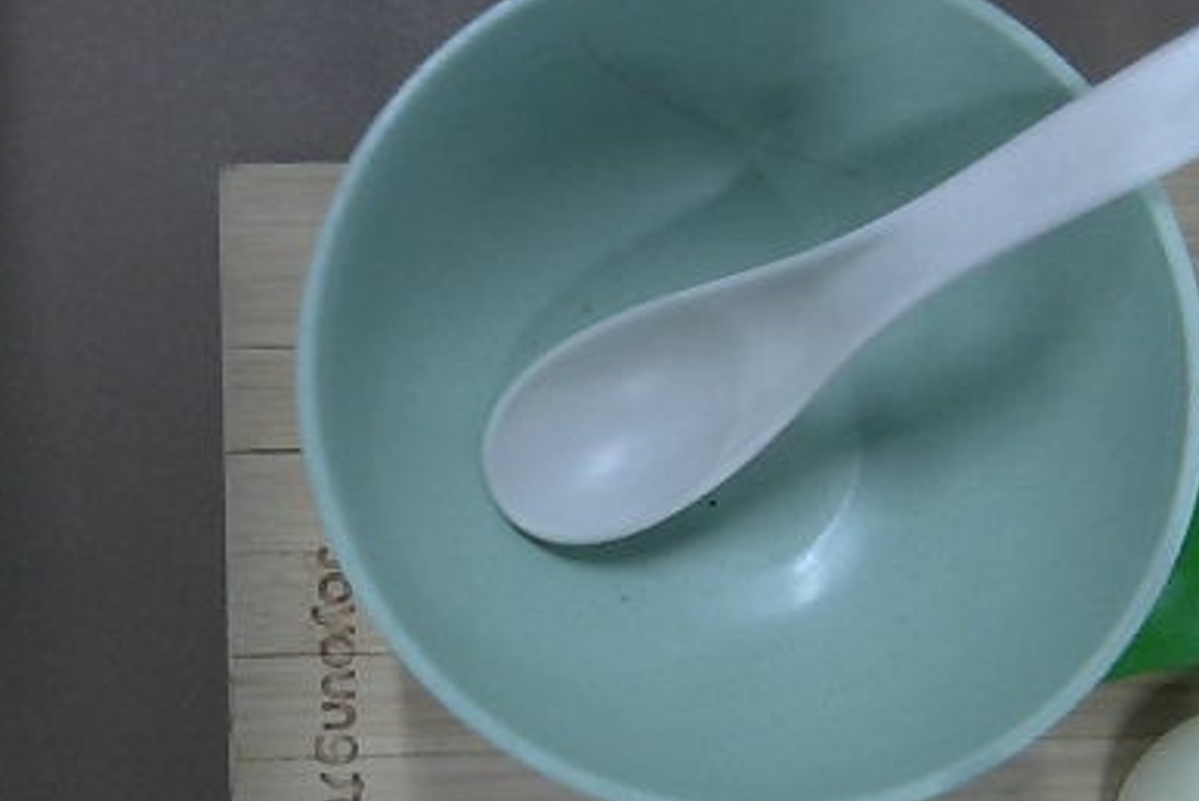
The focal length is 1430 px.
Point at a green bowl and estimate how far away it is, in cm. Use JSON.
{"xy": [835, 641], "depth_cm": 24.9}
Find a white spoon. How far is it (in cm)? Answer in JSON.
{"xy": [672, 394], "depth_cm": 25.3}
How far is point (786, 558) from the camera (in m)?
0.263
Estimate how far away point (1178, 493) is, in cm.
21.3
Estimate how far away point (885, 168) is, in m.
0.252
